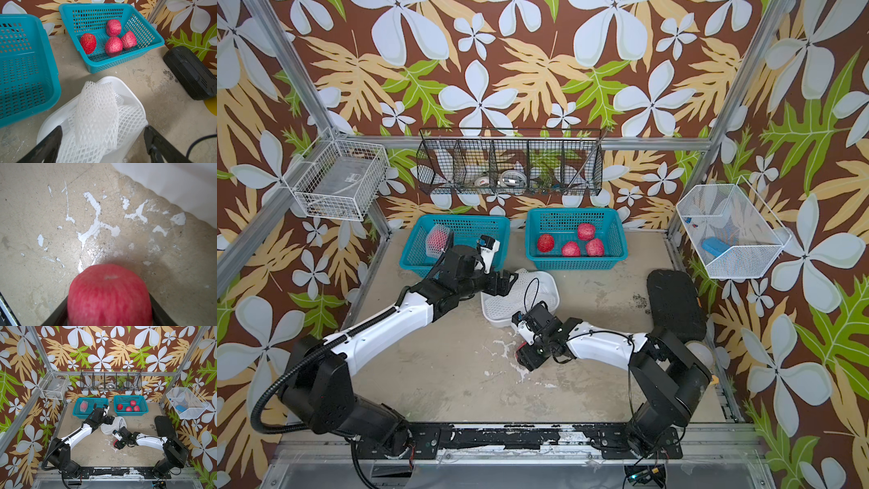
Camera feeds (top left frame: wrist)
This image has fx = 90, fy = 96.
How much lateral travel brings the tool tip in line with the white tray at (117, 82)? Answer in a sentence. -> For the fingers to line up with the white tray at (117, 82), the hand should shift 4.1 cm right.
How far is the white tray at (117, 82) beyond where the jaws currently end, along the gripper axis? Answer in a sentence. -> Along the tool axis, the white tray at (117, 82) sits beyond the tool tip by 19.3 cm.
